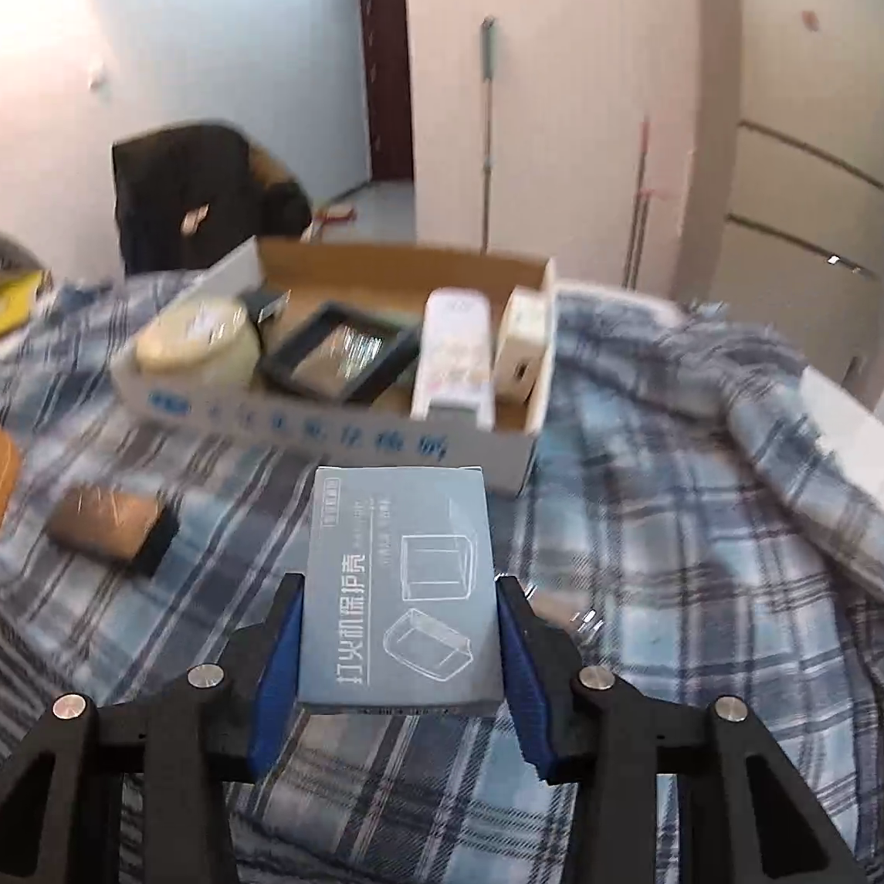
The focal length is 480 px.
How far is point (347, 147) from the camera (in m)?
3.37
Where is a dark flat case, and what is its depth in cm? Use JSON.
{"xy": [112, 529], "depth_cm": 18.6}
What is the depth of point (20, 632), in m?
0.15
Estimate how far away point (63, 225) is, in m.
1.36
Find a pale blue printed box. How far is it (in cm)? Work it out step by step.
Location: (401, 591)
Edges: (306, 588), (494, 588)
Size in pixels = 494 − 306 = 188 px
Physical size ≈ 4.6 cm
Depth = focal length × physical size ÷ size in pixels = 480 × 4.6 ÷ 188 = 11.7 cm
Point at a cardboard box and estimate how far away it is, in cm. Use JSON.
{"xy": [320, 432], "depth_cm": 22.0}
